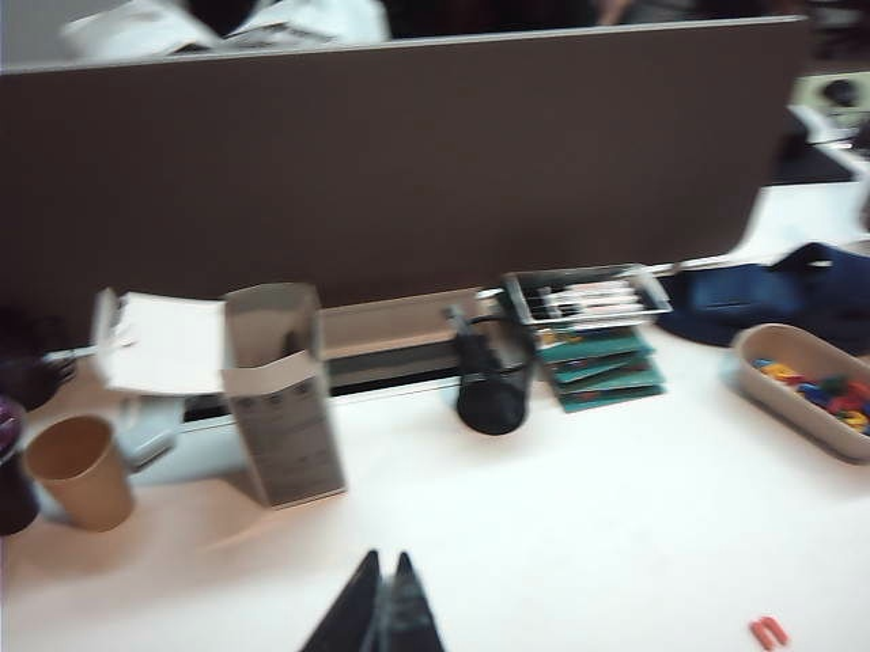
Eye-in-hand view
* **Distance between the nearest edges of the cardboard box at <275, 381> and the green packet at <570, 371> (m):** 0.257 m
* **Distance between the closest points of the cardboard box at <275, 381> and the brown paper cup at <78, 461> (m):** 0.111 m
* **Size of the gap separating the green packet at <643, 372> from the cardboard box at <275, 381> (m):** 0.261 m
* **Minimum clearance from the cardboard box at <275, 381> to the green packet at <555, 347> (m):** 0.253 m
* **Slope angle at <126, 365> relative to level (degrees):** 23 degrees
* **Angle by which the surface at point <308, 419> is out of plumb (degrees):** 1 degree
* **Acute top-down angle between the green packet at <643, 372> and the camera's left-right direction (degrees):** 11 degrees
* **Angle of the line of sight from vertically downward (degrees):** 51 degrees
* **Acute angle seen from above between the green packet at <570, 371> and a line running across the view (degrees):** 14 degrees
